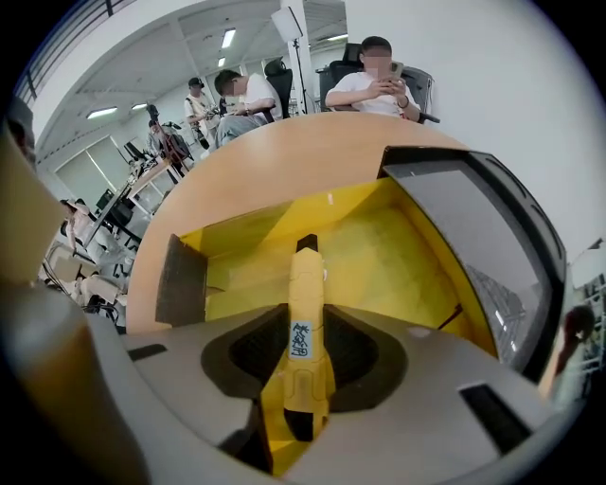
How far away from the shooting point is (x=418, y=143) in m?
0.286

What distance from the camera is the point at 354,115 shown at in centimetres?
42.0

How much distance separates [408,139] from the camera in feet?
0.968

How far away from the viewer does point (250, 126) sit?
1.041 metres

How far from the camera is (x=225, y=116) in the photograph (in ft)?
3.127

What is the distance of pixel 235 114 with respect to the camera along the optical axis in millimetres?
981

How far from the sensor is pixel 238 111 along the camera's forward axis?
0.980 metres

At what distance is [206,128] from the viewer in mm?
1840

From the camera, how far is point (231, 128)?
3.344 feet
